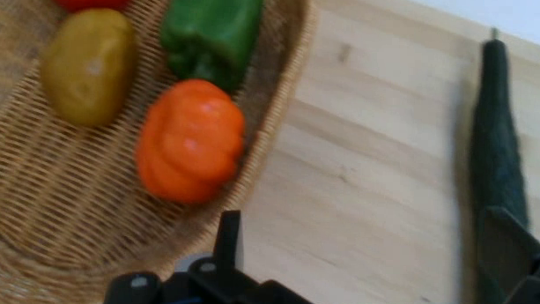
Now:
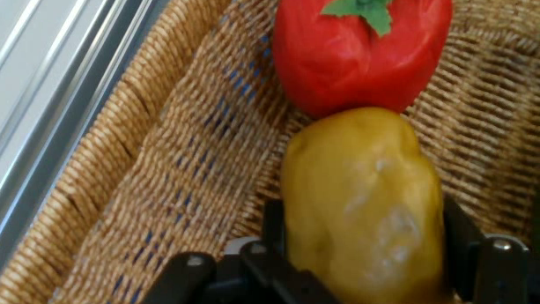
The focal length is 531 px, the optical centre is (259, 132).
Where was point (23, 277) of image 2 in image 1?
out of view
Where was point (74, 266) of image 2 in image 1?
out of view
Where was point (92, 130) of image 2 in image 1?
out of view
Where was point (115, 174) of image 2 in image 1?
out of view
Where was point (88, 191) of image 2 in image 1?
out of view
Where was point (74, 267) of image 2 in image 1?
out of view
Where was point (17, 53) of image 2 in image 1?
out of view
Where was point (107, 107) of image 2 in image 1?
out of view
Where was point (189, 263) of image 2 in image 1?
on the gripper
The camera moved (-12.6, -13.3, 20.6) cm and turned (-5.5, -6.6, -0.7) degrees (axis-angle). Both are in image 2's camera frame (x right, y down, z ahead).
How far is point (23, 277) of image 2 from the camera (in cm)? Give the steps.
Match in image 1: out of view, so can't triangulate
Depth ≈ 16.8 cm
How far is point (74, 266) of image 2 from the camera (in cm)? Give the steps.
Match in image 1: out of view, so can't triangulate
Depth ≈ 18.7 cm
